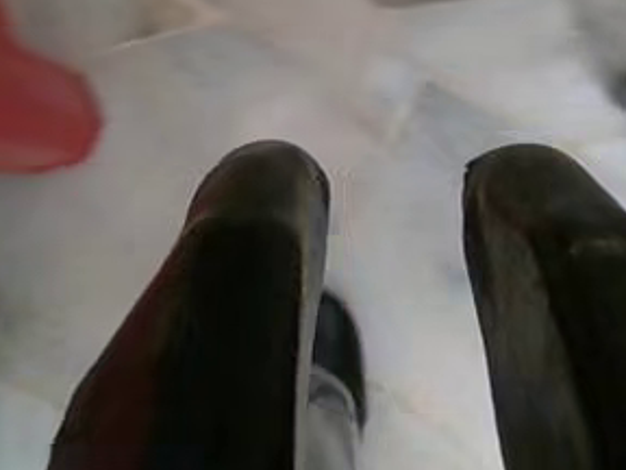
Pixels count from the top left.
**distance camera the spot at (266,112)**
The spot at (266,112) is at a depth of 641 mm.

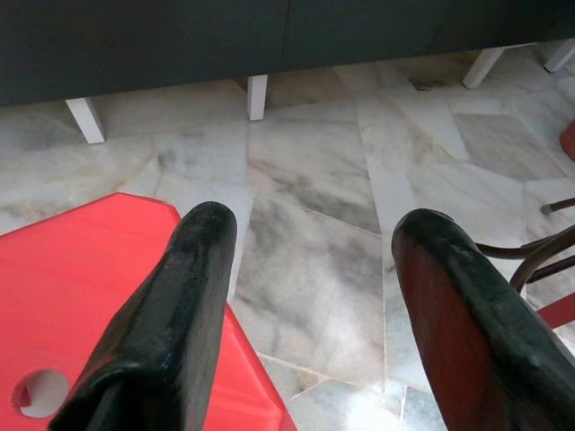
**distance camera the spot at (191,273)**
The spot at (191,273) is at a depth of 66 mm.

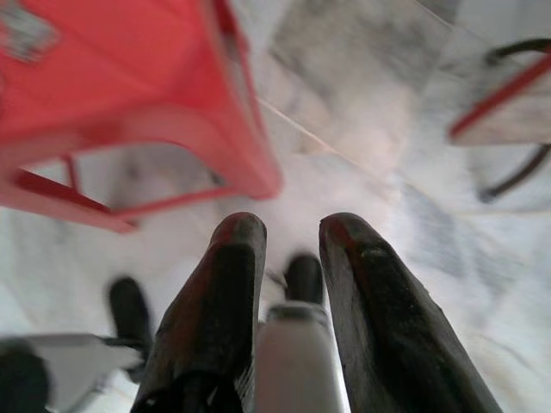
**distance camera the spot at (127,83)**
The spot at (127,83) is at a depth of 236 mm.

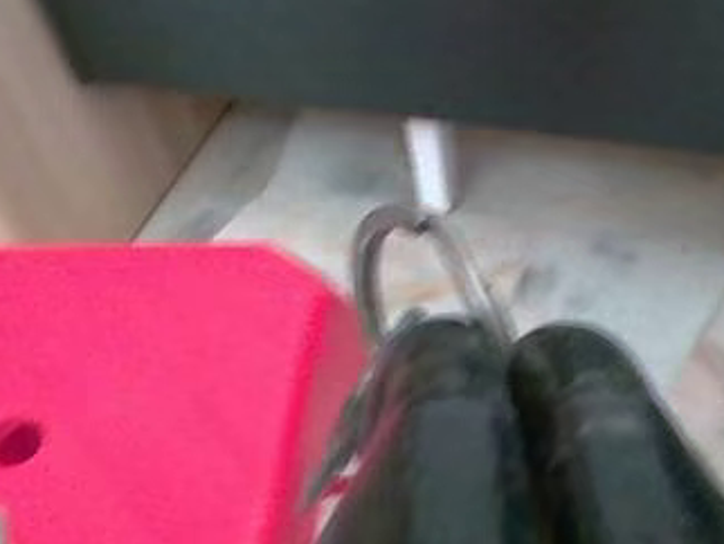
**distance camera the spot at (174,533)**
The spot at (174,533) is at a depth of 379 mm.

